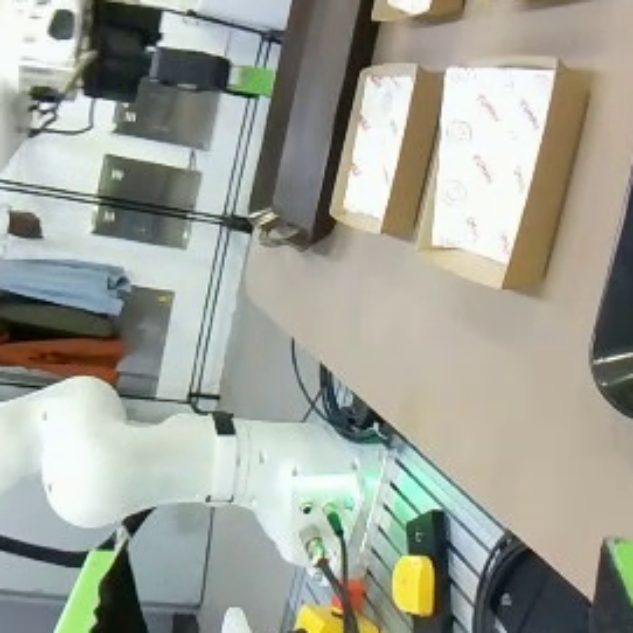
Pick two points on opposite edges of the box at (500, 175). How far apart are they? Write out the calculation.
Real size ≈ 14.8 cm
Edge pixels: (482, 284), (521, 59)
Size in the image = √((521 − 482)² + (284 − 59)²) = 228 px
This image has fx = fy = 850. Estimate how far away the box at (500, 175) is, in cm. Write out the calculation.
Distance from the camera = focal length × real size ÷ size in the image = 850 × 14.8 ÷ 228 = 55.2 cm
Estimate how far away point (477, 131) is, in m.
0.560
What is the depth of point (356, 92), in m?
0.836
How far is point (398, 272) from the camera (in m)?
0.702
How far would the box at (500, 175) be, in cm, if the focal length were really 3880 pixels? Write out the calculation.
Distance from the camera = focal length × real size ÷ size in the image = 3880 × 14.8 ÷ 228 = 251.9 cm
